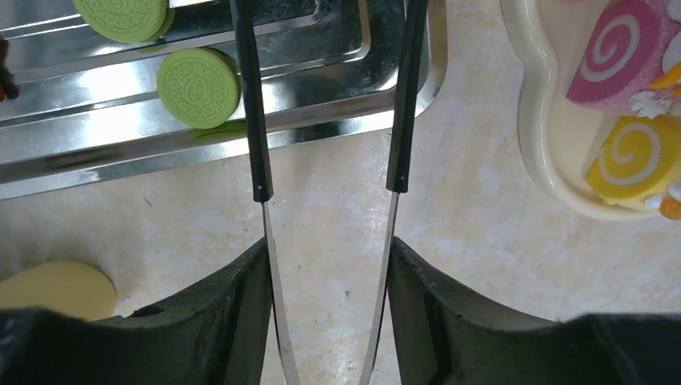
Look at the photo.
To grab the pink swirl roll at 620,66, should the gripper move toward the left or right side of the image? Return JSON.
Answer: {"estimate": "right"}
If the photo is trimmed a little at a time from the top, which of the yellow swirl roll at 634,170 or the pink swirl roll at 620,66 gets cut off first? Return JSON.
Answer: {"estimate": "the pink swirl roll"}
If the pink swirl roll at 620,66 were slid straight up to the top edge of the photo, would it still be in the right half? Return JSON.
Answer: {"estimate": "yes"}
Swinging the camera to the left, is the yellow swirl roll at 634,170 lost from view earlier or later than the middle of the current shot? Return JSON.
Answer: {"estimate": "earlier"}
